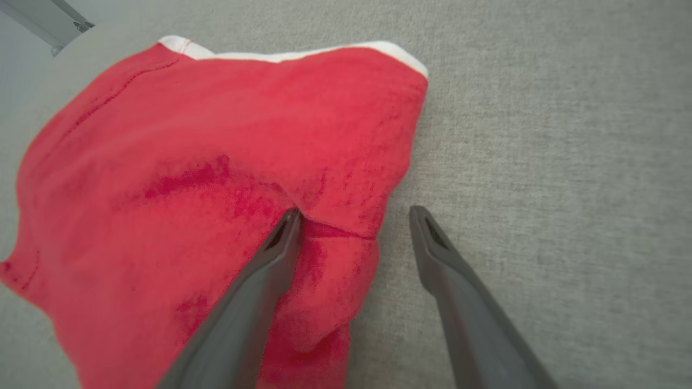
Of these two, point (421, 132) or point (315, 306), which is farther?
point (421, 132)

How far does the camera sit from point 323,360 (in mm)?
94

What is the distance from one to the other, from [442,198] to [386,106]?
1.70 inches

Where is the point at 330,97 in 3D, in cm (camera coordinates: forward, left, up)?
(10.7, 0.7, 3.8)

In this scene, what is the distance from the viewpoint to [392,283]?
0.10 metres

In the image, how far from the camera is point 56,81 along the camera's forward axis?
29.5 centimetres

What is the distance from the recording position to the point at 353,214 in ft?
0.31

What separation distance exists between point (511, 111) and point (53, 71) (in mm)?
506

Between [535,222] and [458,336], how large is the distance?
0.194 feet

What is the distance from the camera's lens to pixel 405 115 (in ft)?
0.34

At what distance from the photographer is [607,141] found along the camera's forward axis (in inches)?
3.93

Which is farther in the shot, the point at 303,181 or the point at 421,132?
the point at 421,132

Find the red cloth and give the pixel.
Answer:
[216, 162]

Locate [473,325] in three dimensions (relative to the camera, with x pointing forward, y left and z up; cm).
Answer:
(6.1, -2.9, -3.1)

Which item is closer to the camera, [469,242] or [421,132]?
[469,242]

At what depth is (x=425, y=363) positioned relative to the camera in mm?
91

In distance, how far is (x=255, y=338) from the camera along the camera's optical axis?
0.07 m
